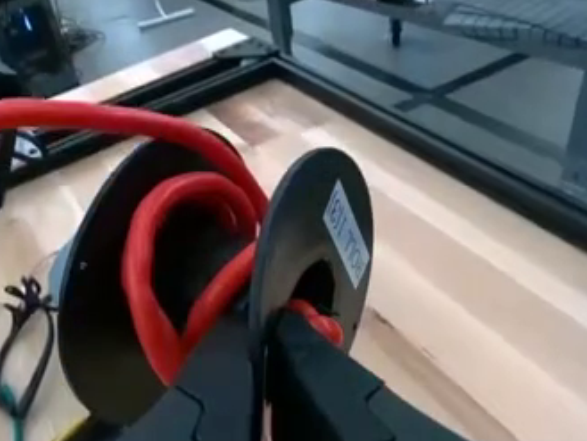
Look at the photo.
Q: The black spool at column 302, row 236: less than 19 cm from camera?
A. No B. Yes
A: B
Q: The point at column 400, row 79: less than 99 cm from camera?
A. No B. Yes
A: A
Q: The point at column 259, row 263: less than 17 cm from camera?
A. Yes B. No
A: A
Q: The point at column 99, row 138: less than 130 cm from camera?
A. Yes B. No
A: A
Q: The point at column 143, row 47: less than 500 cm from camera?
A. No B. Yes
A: B
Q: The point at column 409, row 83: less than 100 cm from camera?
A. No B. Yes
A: A
